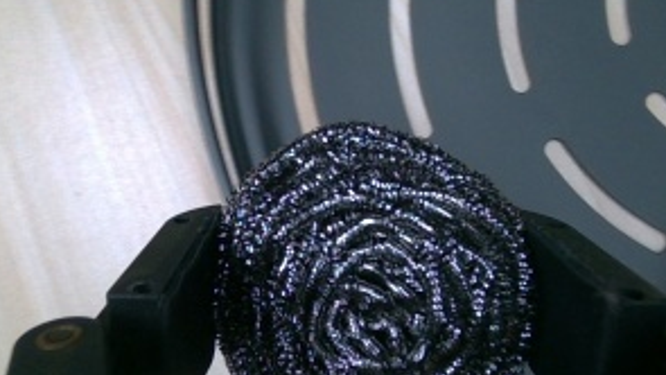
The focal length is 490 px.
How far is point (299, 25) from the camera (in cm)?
18.9
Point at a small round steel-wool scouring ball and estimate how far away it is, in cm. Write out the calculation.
Pixel: (375, 283)
Endpoints: (217, 294), (529, 294)
Span in the image = 529 - 217 = 312 px
Real span ~ 4.6 cm
Distance from the camera = focal length * real span / span in the image = 490 * 4.6 / 312 = 7.2 cm
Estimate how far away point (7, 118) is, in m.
0.20
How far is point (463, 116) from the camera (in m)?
0.18
